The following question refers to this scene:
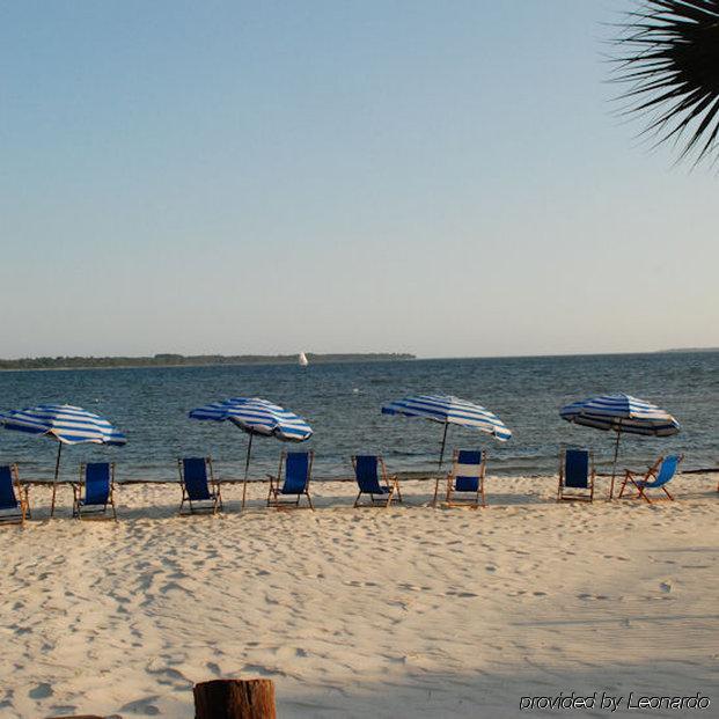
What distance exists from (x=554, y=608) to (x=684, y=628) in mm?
1013

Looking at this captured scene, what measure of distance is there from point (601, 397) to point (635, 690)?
8.30 meters

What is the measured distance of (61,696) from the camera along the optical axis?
15.7 feet

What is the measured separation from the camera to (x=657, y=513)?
37.0ft

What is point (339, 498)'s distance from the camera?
42.9ft

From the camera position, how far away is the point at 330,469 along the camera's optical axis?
20.0 metres

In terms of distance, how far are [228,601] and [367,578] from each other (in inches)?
55.1

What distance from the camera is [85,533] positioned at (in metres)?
10.2

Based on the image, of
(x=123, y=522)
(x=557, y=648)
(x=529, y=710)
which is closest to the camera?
(x=529, y=710)

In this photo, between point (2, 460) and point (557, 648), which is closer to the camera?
point (557, 648)

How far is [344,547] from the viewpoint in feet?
29.8

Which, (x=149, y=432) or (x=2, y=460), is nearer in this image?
(x=2, y=460)

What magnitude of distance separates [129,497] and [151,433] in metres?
18.1

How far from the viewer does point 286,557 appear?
8570 mm

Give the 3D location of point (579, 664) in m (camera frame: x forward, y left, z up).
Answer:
(5.21, -1.42, -1.96)

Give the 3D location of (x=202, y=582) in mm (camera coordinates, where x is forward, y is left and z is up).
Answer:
(7492, 1457, -2068)

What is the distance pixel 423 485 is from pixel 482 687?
10358mm

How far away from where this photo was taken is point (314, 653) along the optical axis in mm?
5504

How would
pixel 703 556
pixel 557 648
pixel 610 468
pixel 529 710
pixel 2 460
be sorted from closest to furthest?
pixel 529 710 → pixel 557 648 → pixel 703 556 → pixel 610 468 → pixel 2 460

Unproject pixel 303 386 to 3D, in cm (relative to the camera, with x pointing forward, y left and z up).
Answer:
(7281, 500, -240)

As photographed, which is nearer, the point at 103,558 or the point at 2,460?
the point at 103,558

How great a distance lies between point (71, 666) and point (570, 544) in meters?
5.74

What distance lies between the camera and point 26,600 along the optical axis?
6934mm
